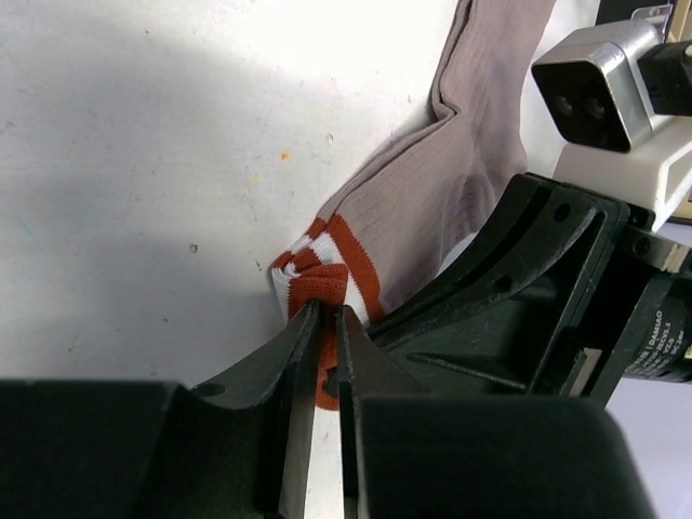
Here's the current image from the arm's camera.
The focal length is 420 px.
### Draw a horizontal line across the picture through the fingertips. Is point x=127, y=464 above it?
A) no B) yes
A

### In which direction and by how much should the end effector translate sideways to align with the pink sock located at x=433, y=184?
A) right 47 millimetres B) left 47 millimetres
A

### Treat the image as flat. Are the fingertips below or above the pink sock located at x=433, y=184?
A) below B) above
A

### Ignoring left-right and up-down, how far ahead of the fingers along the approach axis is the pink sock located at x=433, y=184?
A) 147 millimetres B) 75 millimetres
B

